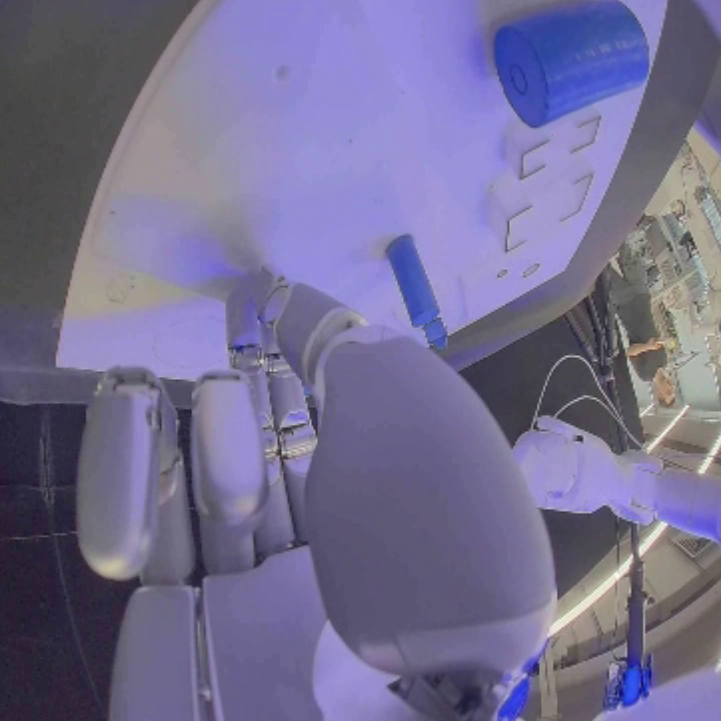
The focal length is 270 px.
> Say how much deeper the slim blue pin seen at x=416, y=290 sits than pixel x=220, y=102.
(A) 69 mm
(B) 7 mm
(C) 14 mm
(D) 32 mm
A
> Looking at this photo, what's the depth of pixel x=388, y=198?
(A) 1005 mm
(B) 503 mm
(C) 252 mm
(D) 126 mm
D
> How far is pixel x=124, y=328 from where the picture was taken?
(A) 272 mm
(B) 127 mm
B
